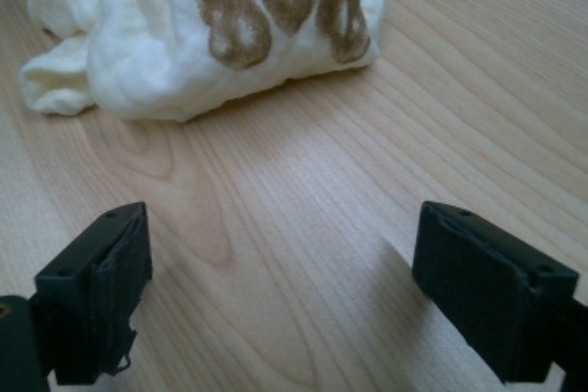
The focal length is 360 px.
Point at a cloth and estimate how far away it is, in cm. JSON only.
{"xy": [173, 57], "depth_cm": 10.8}
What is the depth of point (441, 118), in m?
0.130
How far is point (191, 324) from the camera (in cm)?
9.7
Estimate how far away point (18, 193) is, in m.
0.115
